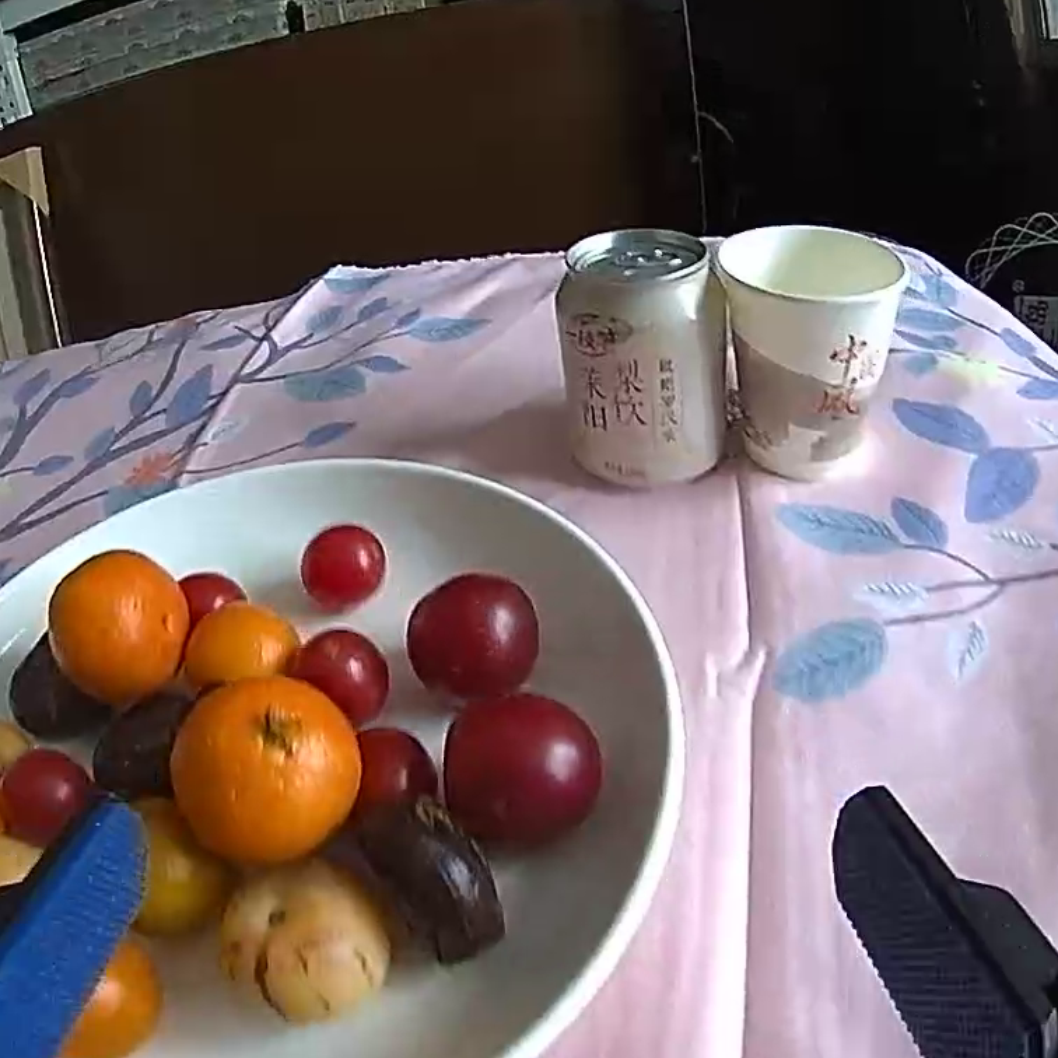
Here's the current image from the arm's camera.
1. If the picture were reflected across its vertical centre line, is the white cup then to the right or left of the dark red tomato at 335,661?
Left.
2. In image pixel coordinates, with x growing rightward, does the white cup have a smaller x value than the dark red tomato at 335,661?
No.
